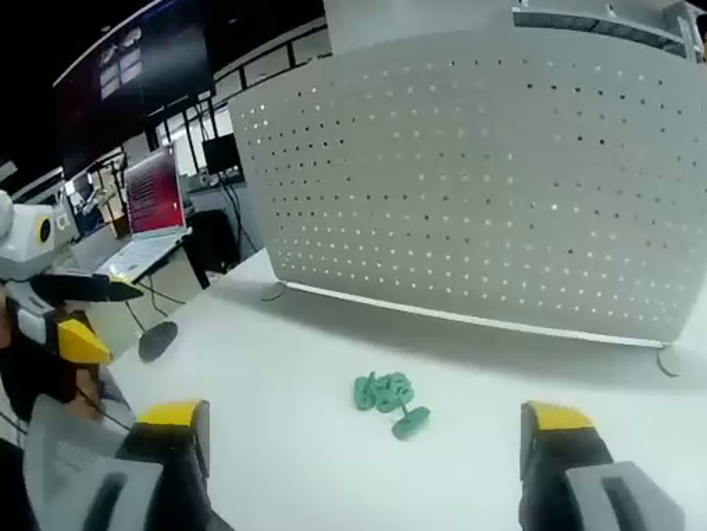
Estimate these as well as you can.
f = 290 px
the spot at column 482, row 225 z distance from camera (millimeters) = 315
the spot at column 421, row 103 z distance from camera (millimeters) = 279
the spot at column 247, row 86 z distance from camera (millimeters) = 3907
the spot at column 374, row 82 z distance from camera (millimeters) = 292
